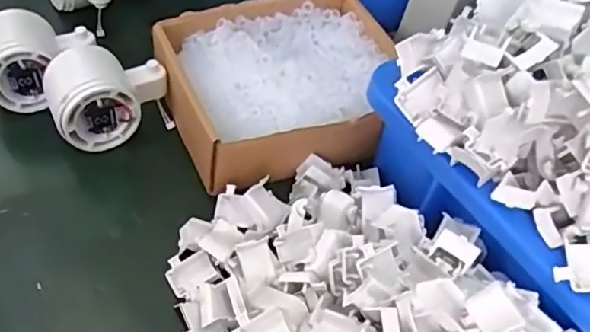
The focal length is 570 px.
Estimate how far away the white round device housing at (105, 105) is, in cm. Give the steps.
Opposite edges: (43, 91), (166, 91)
Physical span ≈ 8.8 cm
Apparent span = 166 − 43 = 123 px
Distance from the camera = focal length × physical span ÷ apparent span = 570 × 8.8 ÷ 123 = 40.8 cm
